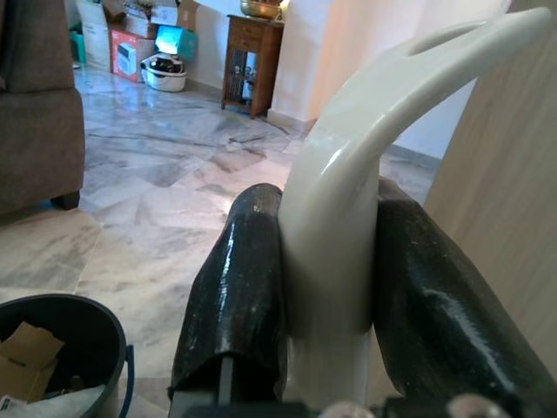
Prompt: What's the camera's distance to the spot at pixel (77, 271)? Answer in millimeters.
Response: 1041 millimeters

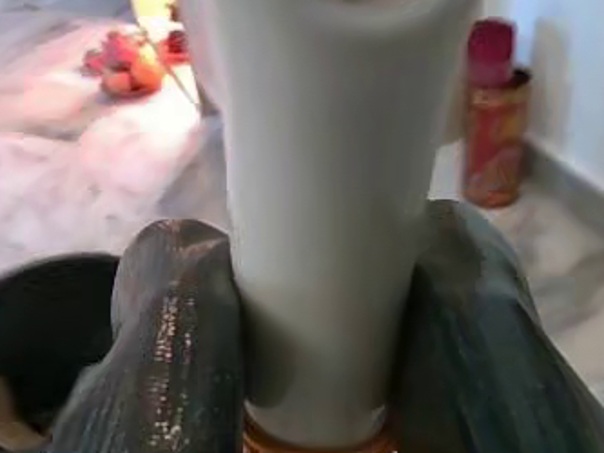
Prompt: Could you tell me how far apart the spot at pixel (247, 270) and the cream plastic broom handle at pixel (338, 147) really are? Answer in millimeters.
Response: 20 millimeters

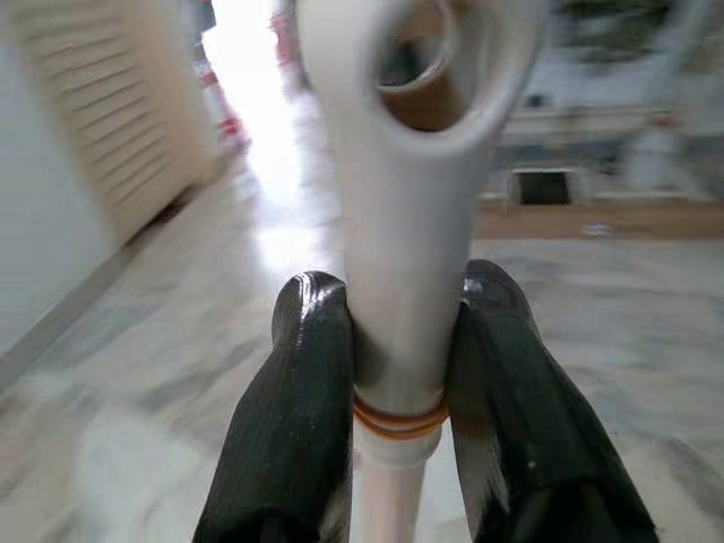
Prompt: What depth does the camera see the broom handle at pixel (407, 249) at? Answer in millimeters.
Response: 69 millimeters

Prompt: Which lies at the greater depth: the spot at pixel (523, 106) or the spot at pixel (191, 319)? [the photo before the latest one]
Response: The spot at pixel (523, 106)

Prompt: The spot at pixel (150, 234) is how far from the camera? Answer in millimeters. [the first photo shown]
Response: 1246 millimeters

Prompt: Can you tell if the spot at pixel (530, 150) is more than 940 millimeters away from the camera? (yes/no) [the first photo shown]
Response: No

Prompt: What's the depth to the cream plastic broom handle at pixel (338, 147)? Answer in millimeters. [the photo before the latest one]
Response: 65 millimeters

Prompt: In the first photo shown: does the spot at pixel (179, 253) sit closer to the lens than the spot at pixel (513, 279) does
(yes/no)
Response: No

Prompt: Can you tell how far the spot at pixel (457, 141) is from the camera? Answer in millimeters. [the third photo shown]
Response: 62 millimeters

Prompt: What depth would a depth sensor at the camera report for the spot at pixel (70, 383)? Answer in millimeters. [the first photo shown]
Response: 658 millimeters

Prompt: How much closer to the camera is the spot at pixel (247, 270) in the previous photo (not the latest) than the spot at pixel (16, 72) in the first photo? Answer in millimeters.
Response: 874 millimeters

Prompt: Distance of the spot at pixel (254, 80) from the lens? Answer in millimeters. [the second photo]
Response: 63 millimeters

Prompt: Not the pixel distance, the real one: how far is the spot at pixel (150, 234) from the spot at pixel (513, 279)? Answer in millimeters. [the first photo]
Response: 1078 millimeters

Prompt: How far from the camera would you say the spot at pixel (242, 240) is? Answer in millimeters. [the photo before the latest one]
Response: 78 millimeters

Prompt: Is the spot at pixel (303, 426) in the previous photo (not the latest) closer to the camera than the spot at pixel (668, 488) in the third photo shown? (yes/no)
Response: Yes

